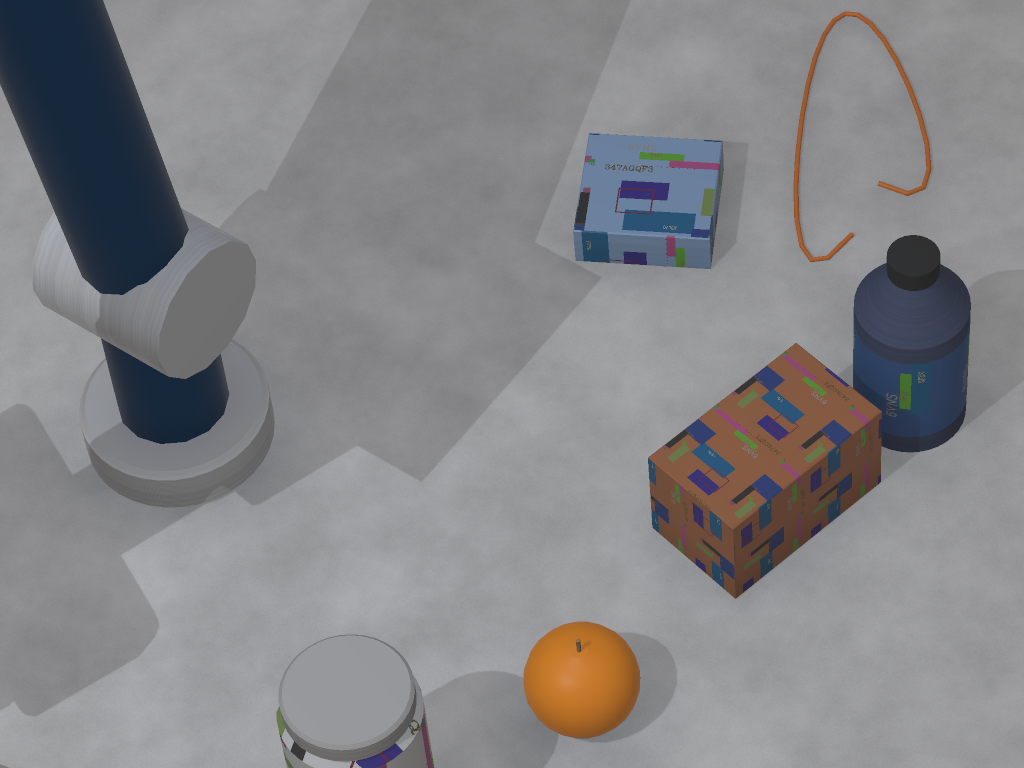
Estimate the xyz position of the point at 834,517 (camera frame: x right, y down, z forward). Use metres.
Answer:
(0.186, 0.077, 2.161)

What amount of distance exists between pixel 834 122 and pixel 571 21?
190 millimetres

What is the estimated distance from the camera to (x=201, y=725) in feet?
6.916

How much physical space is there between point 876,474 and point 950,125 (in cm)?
28.2

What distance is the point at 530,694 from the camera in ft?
6.760

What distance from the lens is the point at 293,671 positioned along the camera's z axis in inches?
76.92

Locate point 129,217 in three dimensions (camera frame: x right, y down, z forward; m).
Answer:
(-0.206, -0.090, 2.014)

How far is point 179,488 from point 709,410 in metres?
0.314

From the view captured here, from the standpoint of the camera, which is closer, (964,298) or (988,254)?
(964,298)

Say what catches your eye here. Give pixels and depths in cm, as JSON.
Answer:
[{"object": "jar", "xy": [352, 707], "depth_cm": 193.8}]

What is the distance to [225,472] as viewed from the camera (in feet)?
7.168

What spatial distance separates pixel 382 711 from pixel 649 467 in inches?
10.42

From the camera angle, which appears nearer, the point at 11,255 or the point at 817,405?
the point at 817,405

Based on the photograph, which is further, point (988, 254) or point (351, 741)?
point (988, 254)

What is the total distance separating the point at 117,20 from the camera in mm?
2442

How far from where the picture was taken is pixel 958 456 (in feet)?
7.169

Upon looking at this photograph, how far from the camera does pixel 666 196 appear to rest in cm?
228.1

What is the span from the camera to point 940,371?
6.997ft
